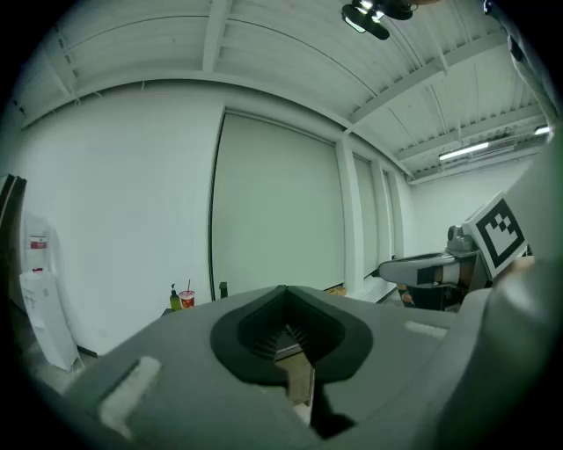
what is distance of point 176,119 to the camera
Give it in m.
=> About 0.746 metres from the camera.
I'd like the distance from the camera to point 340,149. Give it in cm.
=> 158.0 centimetres.
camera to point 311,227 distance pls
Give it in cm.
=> Its depth is about 136.3 centimetres.
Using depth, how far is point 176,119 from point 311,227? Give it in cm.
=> I get 160.1 centimetres.
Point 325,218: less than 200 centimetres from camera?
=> Yep
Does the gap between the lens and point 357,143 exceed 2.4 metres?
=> Nope
